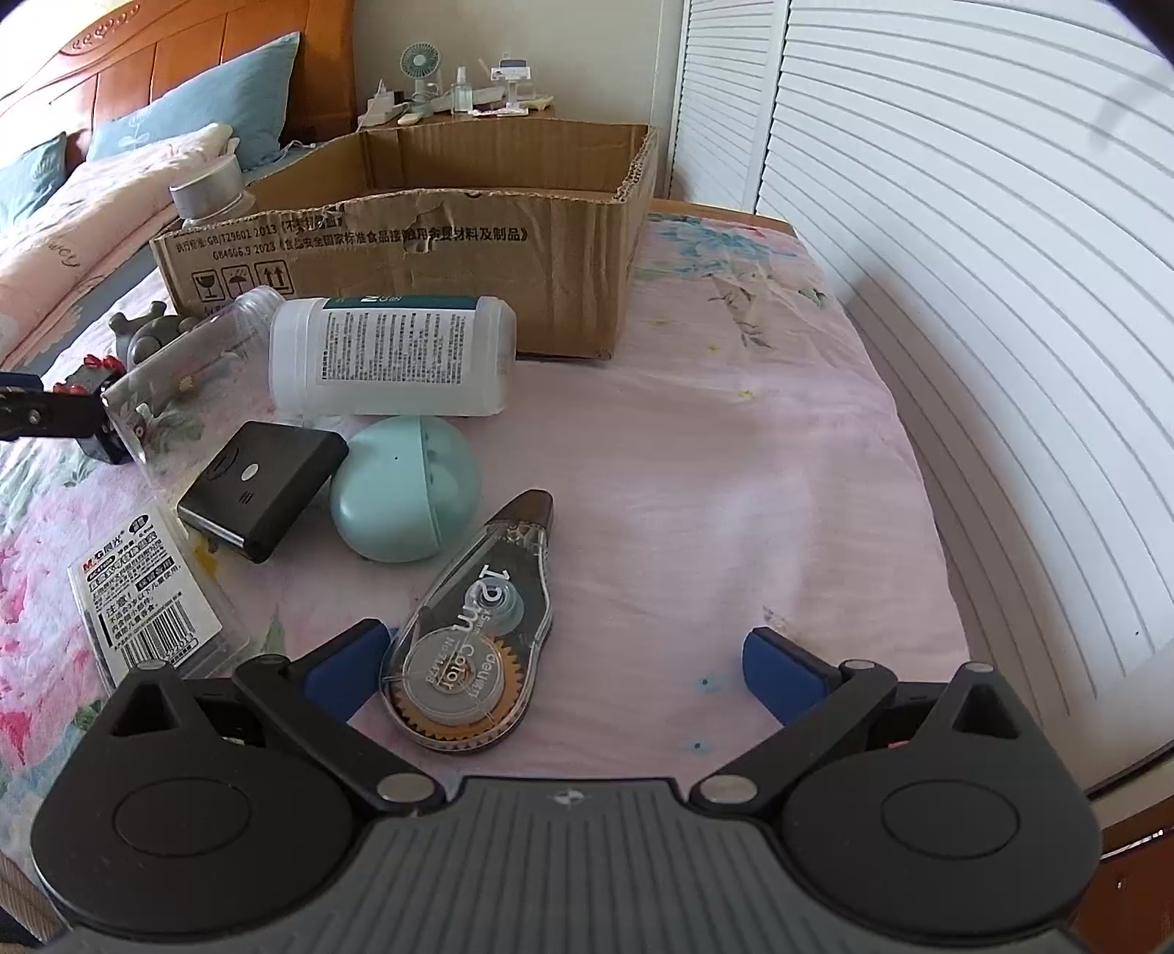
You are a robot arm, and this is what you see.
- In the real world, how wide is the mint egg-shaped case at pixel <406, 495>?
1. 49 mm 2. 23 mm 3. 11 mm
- 1
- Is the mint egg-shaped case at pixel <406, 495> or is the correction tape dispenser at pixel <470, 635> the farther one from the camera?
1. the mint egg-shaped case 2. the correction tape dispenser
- 1
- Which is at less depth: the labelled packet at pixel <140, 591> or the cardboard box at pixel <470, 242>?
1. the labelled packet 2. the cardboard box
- 1
